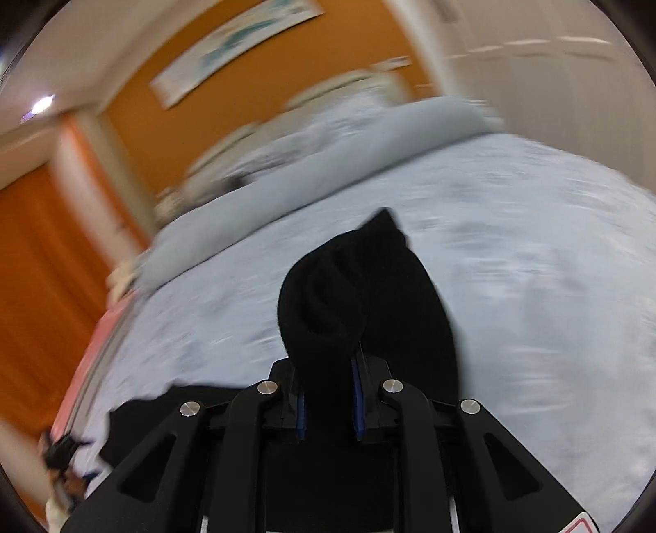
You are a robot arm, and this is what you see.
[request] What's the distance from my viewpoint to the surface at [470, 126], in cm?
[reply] 61.5cm.
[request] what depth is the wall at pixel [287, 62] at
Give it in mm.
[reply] 1380mm.
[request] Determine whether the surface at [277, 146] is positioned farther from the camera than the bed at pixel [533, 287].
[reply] Yes.
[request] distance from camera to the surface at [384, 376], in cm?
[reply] 8.3cm.
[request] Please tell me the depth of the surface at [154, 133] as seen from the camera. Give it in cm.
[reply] 160.3cm.
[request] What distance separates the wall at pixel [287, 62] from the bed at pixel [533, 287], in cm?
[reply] 205.2cm.
